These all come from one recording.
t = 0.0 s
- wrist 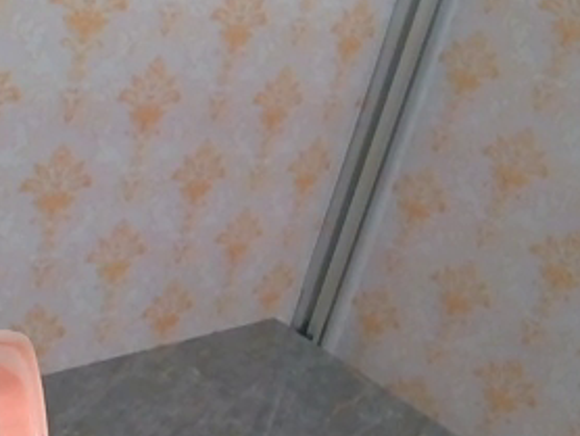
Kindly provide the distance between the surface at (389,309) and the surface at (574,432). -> 20 cm
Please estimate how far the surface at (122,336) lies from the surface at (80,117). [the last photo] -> 21 cm
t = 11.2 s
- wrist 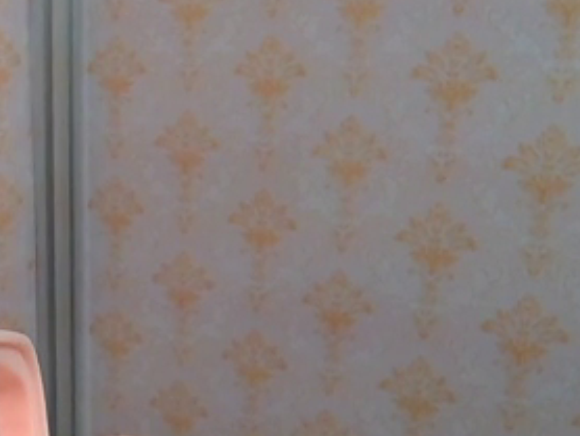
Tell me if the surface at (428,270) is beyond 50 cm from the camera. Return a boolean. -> true
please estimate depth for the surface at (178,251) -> 73 cm
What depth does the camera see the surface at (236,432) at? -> 74 cm
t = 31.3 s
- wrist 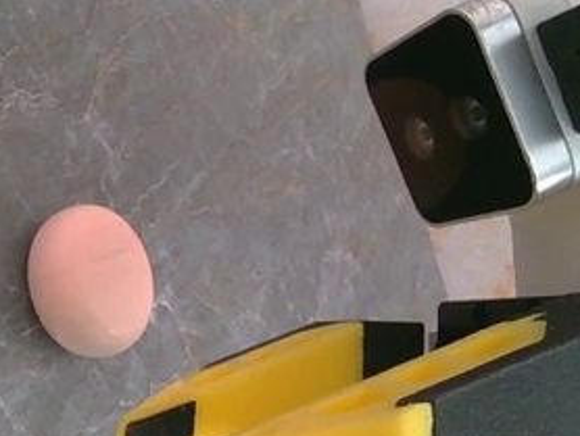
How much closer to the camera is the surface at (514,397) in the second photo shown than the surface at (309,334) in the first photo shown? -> 20 cm
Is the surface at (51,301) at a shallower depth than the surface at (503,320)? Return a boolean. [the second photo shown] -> false
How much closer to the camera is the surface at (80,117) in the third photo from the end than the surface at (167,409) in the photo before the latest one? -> 21 cm
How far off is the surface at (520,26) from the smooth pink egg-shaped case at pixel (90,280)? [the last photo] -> 14 cm
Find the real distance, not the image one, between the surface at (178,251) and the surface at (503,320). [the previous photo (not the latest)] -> 27 cm
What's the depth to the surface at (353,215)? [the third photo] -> 51 cm
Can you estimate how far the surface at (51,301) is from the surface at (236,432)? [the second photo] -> 21 cm
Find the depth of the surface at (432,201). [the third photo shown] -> 19 cm
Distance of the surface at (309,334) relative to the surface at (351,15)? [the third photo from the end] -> 32 cm
